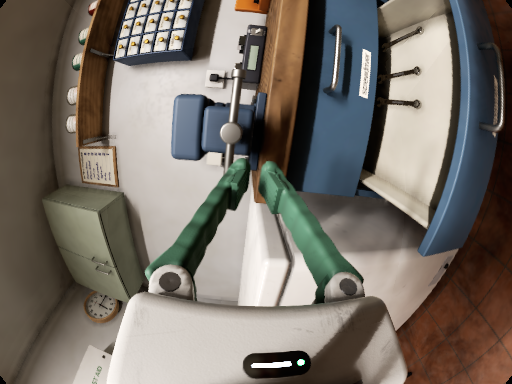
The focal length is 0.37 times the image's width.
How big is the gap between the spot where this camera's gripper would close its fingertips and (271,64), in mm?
183

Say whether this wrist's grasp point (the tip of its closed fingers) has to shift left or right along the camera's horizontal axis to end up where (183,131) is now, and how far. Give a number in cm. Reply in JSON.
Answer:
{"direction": "left", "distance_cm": 9.1}

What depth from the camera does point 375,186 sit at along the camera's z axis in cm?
32.8

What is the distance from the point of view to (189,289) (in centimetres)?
6.3

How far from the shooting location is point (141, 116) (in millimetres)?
780

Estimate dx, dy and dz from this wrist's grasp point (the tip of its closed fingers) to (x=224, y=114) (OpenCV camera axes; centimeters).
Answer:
(-3.6, -7.8, 3.7)

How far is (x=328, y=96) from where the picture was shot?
0.919 feet

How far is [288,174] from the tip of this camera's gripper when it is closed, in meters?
0.164

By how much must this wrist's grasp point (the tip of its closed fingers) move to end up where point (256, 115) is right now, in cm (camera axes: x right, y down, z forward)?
(0.2, -9.5, 8.4)

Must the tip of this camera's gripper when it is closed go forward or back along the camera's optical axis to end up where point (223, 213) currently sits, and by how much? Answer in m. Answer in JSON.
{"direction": "back", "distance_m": 0.047}

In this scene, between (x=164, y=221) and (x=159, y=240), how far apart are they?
0.156 meters

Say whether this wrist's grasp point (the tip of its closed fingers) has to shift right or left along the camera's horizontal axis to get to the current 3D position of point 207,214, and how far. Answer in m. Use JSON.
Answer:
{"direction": "left", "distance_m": 0.026}

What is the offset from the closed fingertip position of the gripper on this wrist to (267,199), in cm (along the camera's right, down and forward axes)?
(1.1, 2.2, -1.7)

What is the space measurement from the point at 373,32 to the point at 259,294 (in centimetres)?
59.7

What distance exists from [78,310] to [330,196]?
5.985ft

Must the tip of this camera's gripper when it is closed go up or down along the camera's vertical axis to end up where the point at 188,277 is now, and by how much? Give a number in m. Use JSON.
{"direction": "down", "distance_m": 0.050}

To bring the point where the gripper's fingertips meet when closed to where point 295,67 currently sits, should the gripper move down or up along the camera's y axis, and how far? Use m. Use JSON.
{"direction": "up", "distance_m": 0.162}

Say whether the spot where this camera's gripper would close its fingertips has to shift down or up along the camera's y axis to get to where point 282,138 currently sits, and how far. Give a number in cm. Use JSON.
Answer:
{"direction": "up", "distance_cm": 6.2}

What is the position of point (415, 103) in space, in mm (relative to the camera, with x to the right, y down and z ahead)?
(353, -196, 282)

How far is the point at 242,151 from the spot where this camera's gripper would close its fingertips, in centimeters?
6.7
